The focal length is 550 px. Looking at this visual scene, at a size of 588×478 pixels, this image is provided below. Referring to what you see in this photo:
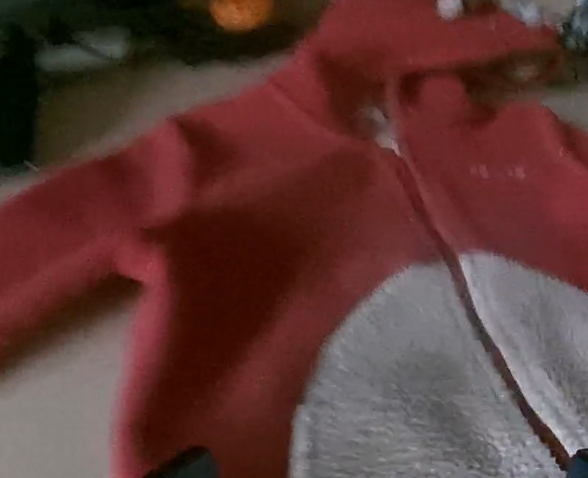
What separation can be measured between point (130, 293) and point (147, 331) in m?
0.055

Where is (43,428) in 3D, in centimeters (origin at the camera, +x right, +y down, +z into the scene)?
(-12.3, 8.4, 22.7)

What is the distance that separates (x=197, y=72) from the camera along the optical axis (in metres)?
0.486

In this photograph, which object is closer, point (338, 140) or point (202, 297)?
point (202, 297)

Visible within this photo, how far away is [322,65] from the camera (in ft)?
1.285

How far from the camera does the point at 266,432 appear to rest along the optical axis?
22.0 centimetres

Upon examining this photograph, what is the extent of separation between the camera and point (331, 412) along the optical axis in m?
0.227

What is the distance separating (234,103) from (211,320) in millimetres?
194

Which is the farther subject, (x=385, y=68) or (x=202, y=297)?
(x=385, y=68)

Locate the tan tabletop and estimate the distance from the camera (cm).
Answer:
(23,394), 23.9 cm

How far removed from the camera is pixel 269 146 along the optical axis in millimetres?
363

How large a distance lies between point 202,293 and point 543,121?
1.017 feet

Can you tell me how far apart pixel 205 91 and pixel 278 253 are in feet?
0.745

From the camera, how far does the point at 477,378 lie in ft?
0.781

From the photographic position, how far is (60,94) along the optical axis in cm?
45.9

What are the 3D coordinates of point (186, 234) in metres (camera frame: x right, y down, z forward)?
(-0.056, -0.003, 0.278)

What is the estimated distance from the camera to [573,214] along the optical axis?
32.5 cm

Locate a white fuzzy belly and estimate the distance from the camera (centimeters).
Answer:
(401, 386), 23.5 centimeters
